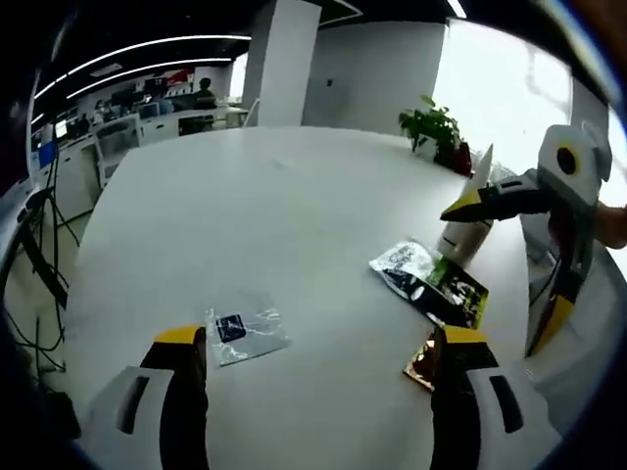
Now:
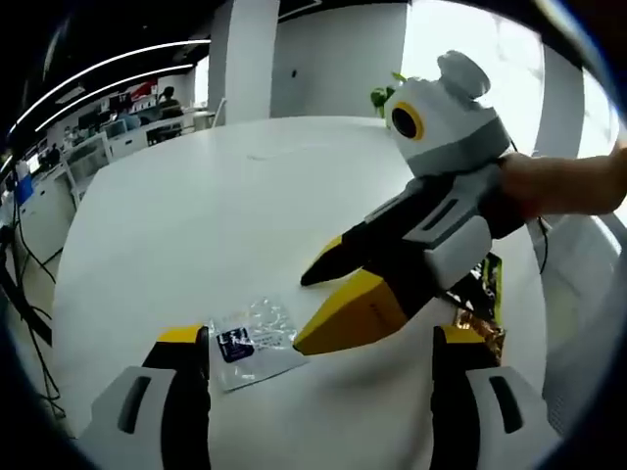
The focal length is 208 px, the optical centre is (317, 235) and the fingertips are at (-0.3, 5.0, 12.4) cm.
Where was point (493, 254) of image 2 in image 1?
[481, 284]
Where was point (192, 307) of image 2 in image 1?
[197, 290]
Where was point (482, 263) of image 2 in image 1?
[466, 291]
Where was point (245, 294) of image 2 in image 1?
[245, 286]
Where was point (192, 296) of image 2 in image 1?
[201, 283]
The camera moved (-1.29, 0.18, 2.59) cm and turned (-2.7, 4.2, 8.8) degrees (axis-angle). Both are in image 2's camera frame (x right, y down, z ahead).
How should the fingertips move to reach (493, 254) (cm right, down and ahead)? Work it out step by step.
In image 1: (481, 284)
Lens distortion: too large to triangulate
Depth ≈ 20.6 cm
Right of the camera ≈ 23.9 cm
Down from the camera ≈ 2.6 cm
Offset = (right, down, depth) − fingertips = (23.9, 2.6, 20.6) − (-0.3, 5.0, 12.4) = (24.2, -2.4, 8.2) cm
Between the fingers? no
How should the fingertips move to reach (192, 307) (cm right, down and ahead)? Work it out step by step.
In image 1: (197, 290)
Lens distortion: too large to triangulate
Depth ≈ 13.5 cm
Right of the camera ≈ -9.9 cm
Down from the camera ≈ 5.7 cm
Offset = (right, down, depth) − fingertips = (-9.9, 5.7, 13.5) − (-0.3, 5.0, 12.4) = (-9.6, 0.7, 1.1) cm
Between the fingers? no
